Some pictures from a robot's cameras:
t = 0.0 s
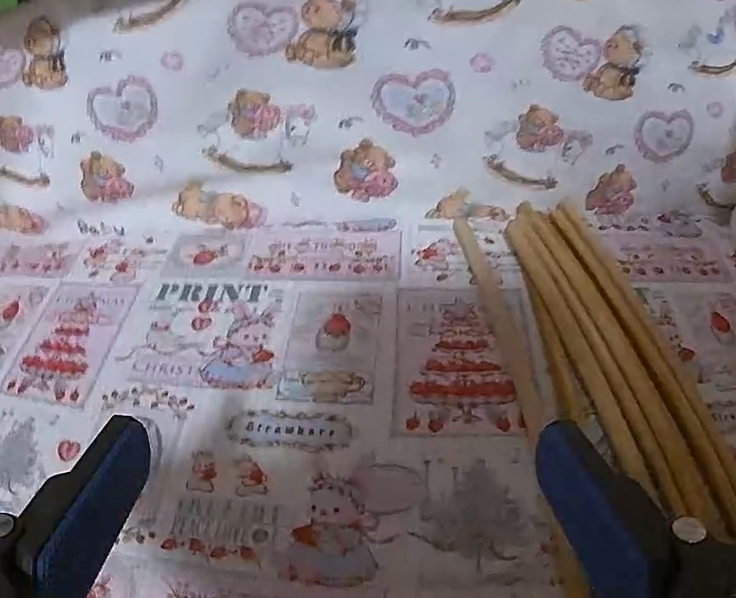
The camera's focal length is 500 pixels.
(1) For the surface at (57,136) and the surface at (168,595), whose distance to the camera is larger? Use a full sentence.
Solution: Between the surface at (168,595) and the surface at (57,136), the one that lies farther from the camera is the surface at (57,136).
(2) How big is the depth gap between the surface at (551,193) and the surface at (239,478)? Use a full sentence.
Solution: Depth-wise, the surface at (551,193) exceeds the surface at (239,478) by 9 cm.
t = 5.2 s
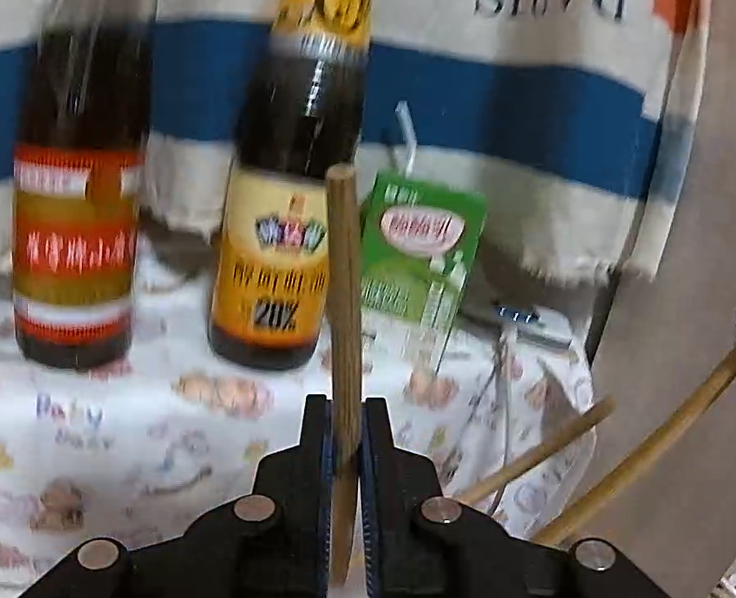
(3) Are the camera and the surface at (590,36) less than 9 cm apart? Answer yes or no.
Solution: No
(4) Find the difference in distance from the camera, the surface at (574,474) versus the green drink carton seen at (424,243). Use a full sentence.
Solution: In this image, the surface at (574,474) is behind the green drink carton seen at (424,243) by roughly 12 cm.
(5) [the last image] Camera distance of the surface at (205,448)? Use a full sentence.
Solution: The surface at (205,448) sits 23 cm from the camera.
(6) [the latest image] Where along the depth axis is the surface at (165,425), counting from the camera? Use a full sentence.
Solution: The distance from the camera to the surface at (165,425) is 21 cm.
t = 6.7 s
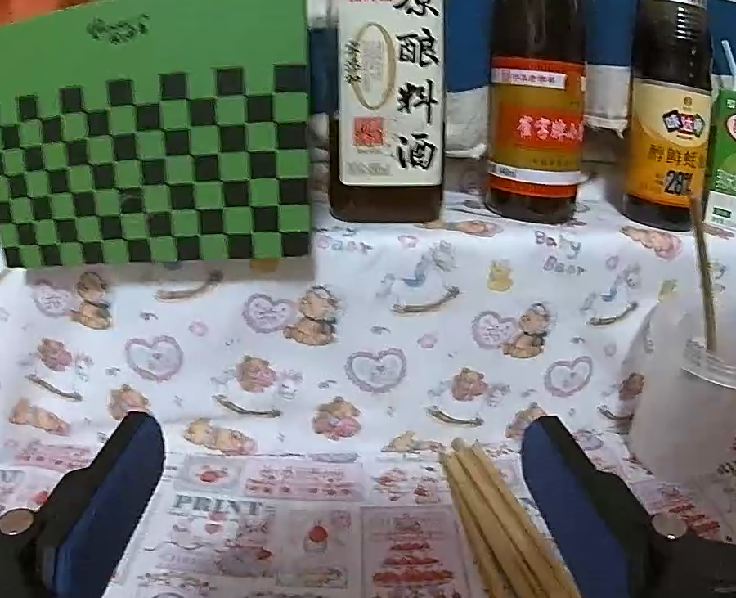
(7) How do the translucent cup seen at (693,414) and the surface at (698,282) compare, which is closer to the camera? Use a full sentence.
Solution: Comparing how far the translucent cup seen at (693,414) and the surface at (698,282) are from the camera, the nearer is the translucent cup seen at (693,414).
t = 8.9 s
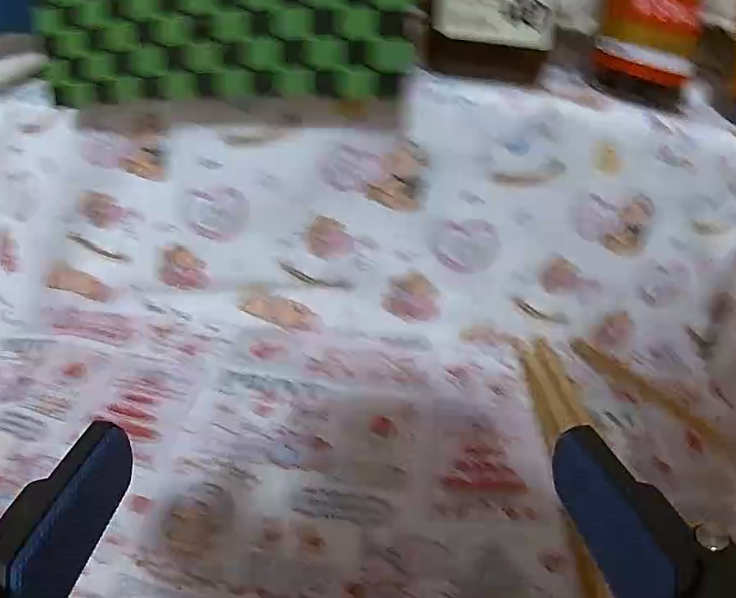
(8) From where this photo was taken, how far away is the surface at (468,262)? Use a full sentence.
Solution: The distance between the camera and the surface at (468,262) comes out to 26 cm.
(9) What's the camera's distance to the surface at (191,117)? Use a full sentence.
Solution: The distance from the camera to the surface at (191,117) is 22 cm.
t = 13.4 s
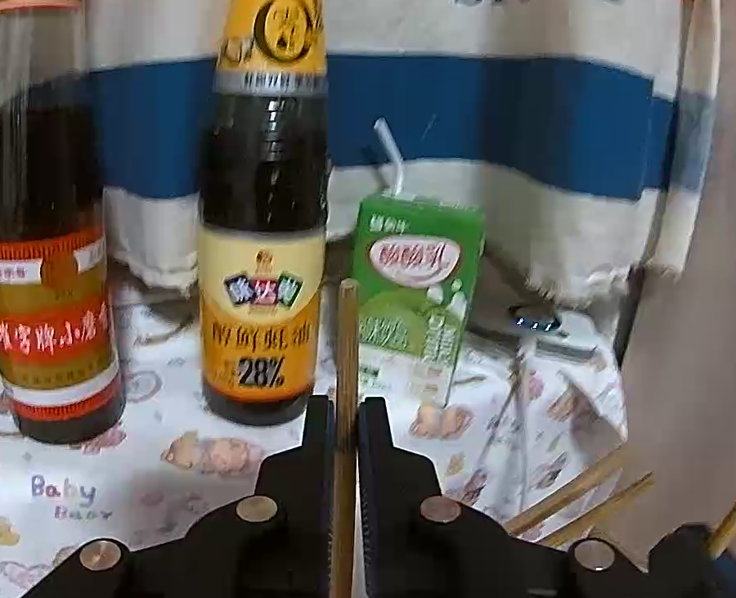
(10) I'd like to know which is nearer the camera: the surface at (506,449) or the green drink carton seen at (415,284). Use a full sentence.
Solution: The surface at (506,449) and the green drink carton seen at (415,284) differ in depth, and the closer of them is the green drink carton seen at (415,284).
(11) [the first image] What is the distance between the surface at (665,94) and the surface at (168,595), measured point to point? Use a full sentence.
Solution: As the crow flies, the surface at (665,94) to the surface at (168,595) is 28 cm.
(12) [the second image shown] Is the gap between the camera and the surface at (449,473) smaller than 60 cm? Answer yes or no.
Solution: Yes
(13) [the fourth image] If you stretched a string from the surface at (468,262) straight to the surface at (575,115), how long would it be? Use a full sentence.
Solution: A straight line from the surface at (468,262) to the surface at (575,115) would be 10 cm long.
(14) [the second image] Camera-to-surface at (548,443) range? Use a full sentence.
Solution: By my estimate, the surface at (548,443) is 21 cm from the camera.
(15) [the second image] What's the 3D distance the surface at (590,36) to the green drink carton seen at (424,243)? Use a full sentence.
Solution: The green drink carton seen at (424,243) lies at a distance from the surface at (590,36) of about 15 cm.
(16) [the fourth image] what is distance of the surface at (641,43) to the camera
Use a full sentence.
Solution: The camera sees the surface at (641,43) at a depth of 22 cm.
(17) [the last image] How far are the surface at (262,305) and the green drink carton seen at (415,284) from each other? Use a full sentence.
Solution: The straight-line distance between the surface at (262,305) and the green drink carton seen at (415,284) is 8 cm.
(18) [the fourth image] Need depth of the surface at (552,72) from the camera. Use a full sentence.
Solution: Along the camera's viewing axis, the surface at (552,72) is 27 cm out.
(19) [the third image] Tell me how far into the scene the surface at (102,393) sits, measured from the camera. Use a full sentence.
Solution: The camera sees the surface at (102,393) at a depth of 28 cm.
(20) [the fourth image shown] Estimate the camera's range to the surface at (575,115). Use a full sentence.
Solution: The distance between the camera and the surface at (575,115) comes out to 21 cm.
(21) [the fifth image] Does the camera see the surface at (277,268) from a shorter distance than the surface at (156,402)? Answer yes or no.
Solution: Yes
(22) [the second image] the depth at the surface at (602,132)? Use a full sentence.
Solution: The surface at (602,132) is at a depth of 24 cm.
